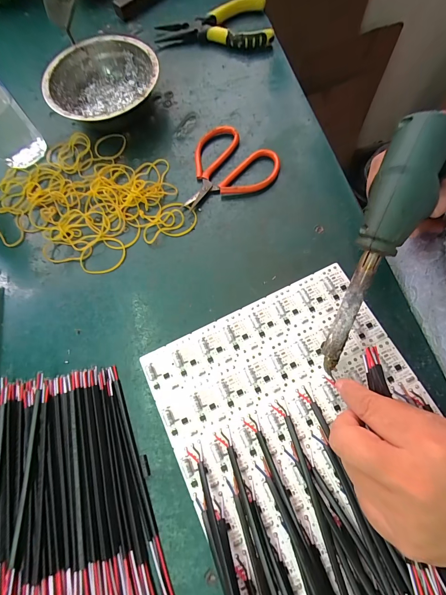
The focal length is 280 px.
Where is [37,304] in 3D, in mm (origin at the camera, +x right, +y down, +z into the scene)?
(-180, 7, 276)

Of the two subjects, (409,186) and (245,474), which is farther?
(245,474)

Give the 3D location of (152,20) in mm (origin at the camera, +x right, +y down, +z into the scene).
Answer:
(-92, -359, 371)

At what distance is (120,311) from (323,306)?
0.625 feet

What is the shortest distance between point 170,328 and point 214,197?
148 mm

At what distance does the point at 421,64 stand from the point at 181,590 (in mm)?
1141

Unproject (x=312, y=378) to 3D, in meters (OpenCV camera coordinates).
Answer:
(0.076, 0.069, 0.241)

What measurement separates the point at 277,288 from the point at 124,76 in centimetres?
32.3

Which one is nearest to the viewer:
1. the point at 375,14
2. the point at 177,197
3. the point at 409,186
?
the point at 409,186

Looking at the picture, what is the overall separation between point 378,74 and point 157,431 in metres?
0.969

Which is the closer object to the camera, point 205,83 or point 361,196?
point 205,83

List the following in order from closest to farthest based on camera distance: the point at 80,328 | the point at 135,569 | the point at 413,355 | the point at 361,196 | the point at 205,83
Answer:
the point at 135,569
the point at 413,355
the point at 80,328
the point at 205,83
the point at 361,196

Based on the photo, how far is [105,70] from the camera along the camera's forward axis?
34.2 cm

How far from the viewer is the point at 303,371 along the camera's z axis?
0.800 ft

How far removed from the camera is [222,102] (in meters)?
0.344

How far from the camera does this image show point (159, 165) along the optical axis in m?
0.322

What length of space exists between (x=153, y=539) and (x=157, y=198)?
30.0cm

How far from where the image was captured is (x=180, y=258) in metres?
0.286

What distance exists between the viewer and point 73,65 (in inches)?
13.10

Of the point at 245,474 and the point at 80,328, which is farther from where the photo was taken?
the point at 80,328

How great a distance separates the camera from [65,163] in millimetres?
324

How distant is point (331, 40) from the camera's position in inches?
25.07

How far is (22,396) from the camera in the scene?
0.795 feet
